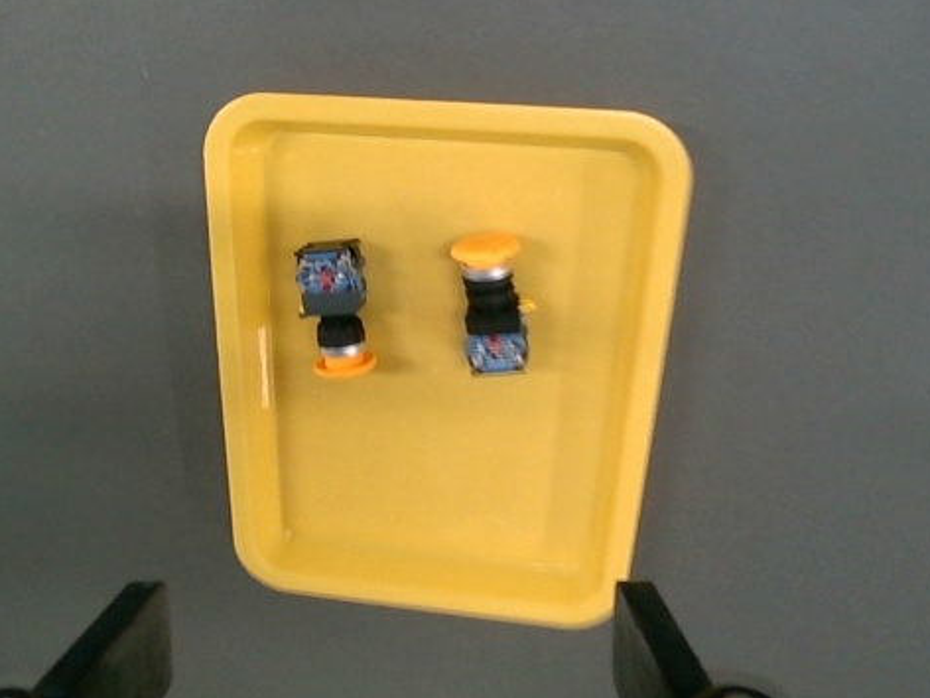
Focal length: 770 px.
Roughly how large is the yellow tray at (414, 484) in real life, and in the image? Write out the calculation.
Real span ≈ 26.7 cm
Opposite edges: (218, 349), (661, 372)
Span in pixels = √((661 - 218)² + (372 - 349)²) = 444 px
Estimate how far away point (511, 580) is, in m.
0.526
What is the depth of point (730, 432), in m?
0.477
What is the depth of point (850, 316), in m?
0.440
